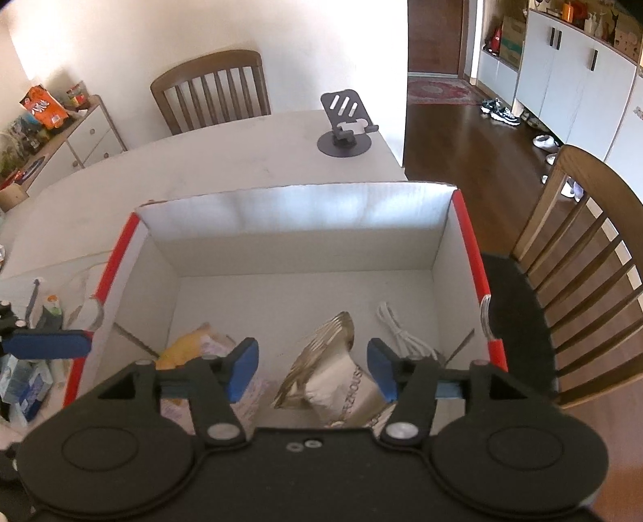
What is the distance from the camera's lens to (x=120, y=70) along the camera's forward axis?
2.770 feet

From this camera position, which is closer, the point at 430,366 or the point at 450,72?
the point at 430,366

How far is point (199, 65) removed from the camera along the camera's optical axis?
2.918 ft

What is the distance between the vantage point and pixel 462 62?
2207 mm

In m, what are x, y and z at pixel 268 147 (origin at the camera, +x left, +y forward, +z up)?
(0.083, 0.456, 0.182)

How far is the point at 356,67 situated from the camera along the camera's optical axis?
1.006m

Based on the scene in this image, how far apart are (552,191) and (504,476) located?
66.4cm

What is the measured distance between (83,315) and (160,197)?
290mm

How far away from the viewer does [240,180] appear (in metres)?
0.412

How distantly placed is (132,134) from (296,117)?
3.470 feet

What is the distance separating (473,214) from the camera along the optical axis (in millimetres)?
1331

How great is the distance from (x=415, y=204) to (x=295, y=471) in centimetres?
21.4

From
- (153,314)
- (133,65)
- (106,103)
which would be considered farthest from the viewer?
(106,103)

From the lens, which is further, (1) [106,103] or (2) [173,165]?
(1) [106,103]

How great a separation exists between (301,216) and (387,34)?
1079 millimetres

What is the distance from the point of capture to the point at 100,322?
0.181 meters

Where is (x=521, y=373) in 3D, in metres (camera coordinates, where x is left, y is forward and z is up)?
(-0.406, 0.484, -0.222)

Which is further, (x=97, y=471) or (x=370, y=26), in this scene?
(x=370, y=26)

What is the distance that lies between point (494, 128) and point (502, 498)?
93.50 inches

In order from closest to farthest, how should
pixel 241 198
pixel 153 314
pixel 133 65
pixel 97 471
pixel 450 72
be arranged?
pixel 97 471 → pixel 241 198 → pixel 153 314 → pixel 133 65 → pixel 450 72

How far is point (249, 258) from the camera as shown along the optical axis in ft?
0.949

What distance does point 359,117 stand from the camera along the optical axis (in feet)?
1.273

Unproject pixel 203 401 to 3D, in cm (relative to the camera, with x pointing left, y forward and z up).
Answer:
(2.9, 6.5, -3.4)
